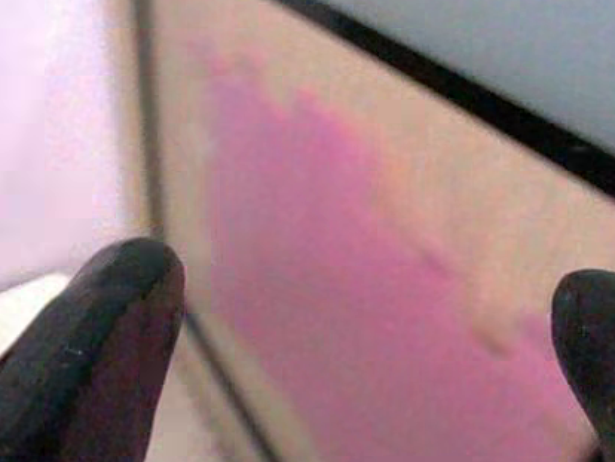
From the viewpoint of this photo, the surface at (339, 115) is 428 mm away.
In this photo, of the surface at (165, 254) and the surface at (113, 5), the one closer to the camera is the surface at (165, 254).
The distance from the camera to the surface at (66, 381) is 64 mm.
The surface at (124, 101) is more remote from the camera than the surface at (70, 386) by 781 mm.
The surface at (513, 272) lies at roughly 311 mm from the camera.
